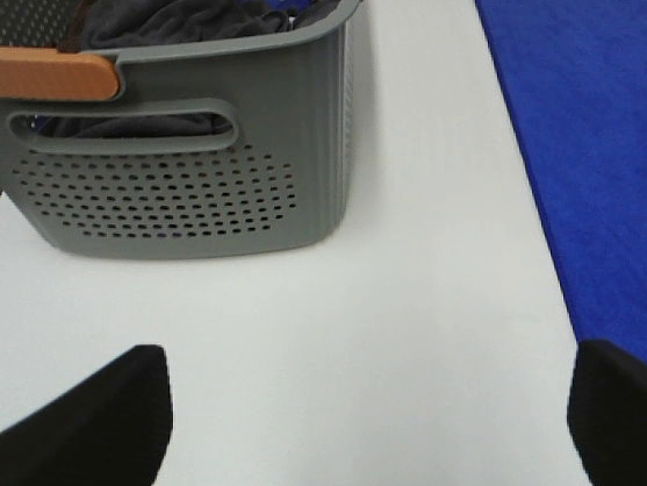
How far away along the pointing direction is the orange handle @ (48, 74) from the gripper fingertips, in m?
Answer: 0.183 m
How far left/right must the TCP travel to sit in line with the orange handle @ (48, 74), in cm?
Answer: 14.9 cm to the left
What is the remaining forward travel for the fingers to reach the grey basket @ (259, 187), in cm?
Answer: 25.4 cm
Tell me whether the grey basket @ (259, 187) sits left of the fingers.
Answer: Yes
